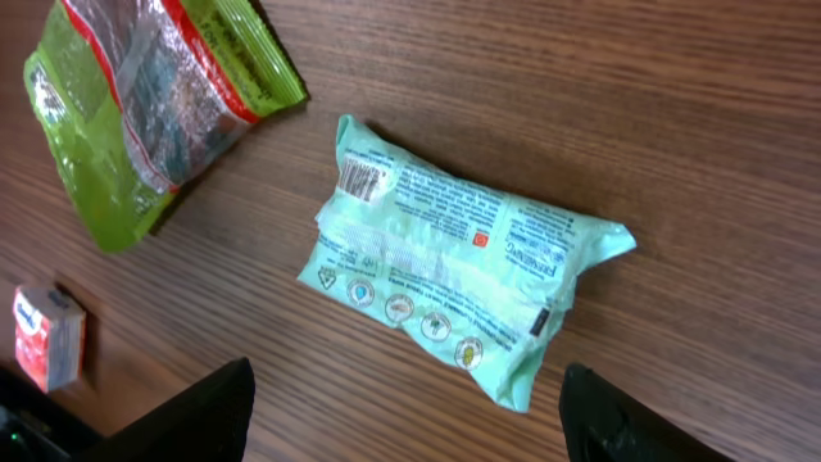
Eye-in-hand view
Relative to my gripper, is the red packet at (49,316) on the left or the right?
Left.

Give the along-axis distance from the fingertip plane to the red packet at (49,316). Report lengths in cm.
Approximately 18.2 cm.

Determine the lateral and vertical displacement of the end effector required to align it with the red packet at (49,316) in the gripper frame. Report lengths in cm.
Left by 27.1 cm, down by 11.7 cm.

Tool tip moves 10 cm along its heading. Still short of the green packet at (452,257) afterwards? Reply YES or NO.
NO.

